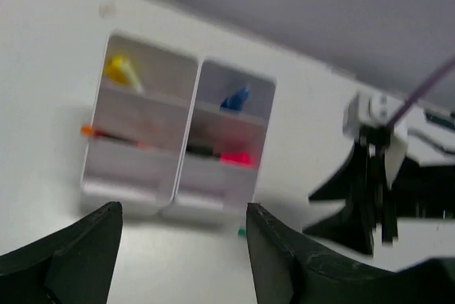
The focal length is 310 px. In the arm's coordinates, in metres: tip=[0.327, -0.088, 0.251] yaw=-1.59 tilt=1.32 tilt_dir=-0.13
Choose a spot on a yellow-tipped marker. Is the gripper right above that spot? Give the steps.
Yellow-tipped marker: at (122, 69)
Spot straight below the gripper: (105, 267)
Gap right in the picture ≈ -0.022 m (measured in the arm's xy plane; from this camera angle, the point appears right of the landing spot)
Gap up in the picture ≈ 0.188 m
Picture right, in the arm's axes = (cos(yaw), sin(yaw)) = (cos(-1.59), sin(-1.59)) = (-0.019, -1.000)
Picture up, in the arm's axes = (-sin(yaw), cos(yaw)) = (1.000, -0.019)
Move = gap right × picture right + gap up × picture up = -0.022 × (-0.019, -1.000) + 0.188 × (1.000, -0.019) = (0.188, 0.018) m
Goal = tip + move = (0.327, -0.088) + (0.188, 0.018) = (0.515, -0.070) m
Distance to move = √(0.188² + 0.018²) = 0.189 m
Lined up (within 0.02 m)? 0.189 ≥ 0.02, so no
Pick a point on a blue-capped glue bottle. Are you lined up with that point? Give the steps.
Blue-capped glue bottle: at (236, 99)
Spot straight below the gripper: (105, 267)
Gap right in the picture ≈ 0.103 m
Gap up in the picture ≈ 0.171 m
Picture right, in the arm's axes = (cos(yaw), sin(yaw)) = (cos(-1.59), sin(-1.59)) = (-0.019, -1.000)
Picture up, in the arm's axes = (-sin(yaw), cos(yaw)) = (1.000, -0.019)
Move = gap right × picture right + gap up × picture up = 0.103 × (-0.019, -1.000) + 0.171 × (1.000, -0.019) = (0.169, -0.106) m
Goal = tip + move = (0.327, -0.088) + (0.169, -0.106) = (0.496, -0.194) m
Distance to move = √(0.169² + (-0.106)²) = 0.199 m
Lined up (within 0.02 m)? 0.199 ≥ 0.02, so no
